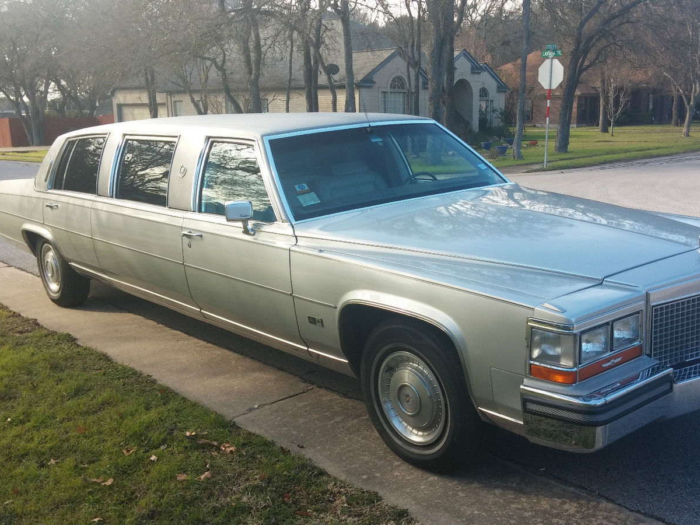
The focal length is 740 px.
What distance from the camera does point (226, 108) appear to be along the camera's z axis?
3938 cm

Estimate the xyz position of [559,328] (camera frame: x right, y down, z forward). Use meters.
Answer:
(0.83, 0.26, 2.89)

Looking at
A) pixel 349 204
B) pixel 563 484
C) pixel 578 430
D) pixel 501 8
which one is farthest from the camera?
pixel 501 8

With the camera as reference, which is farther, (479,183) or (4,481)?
(479,183)

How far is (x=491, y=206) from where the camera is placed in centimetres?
440

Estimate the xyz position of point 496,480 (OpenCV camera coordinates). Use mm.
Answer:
(720, 1072, 3598)

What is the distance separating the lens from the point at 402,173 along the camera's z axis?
4913 millimetres

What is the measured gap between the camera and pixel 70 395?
15.9 ft

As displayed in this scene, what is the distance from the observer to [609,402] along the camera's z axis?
2.95 m

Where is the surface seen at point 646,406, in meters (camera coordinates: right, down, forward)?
(1.25, 0.61, 3.08)

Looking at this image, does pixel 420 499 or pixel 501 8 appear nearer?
pixel 420 499

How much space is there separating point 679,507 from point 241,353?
339 cm

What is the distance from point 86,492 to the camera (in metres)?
3.62

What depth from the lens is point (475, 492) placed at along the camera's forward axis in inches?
138

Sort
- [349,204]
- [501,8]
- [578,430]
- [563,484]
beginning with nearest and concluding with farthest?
[578,430]
[563,484]
[349,204]
[501,8]

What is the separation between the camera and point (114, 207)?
580 centimetres

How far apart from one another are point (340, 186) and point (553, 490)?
218cm

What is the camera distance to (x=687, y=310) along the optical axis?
10.8 feet

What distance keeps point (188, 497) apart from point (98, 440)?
904 mm

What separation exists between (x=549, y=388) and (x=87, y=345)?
4154 millimetres

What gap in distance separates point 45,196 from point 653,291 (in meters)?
5.56

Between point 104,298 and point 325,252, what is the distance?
14.0 feet

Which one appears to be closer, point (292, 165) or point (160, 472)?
point (160, 472)
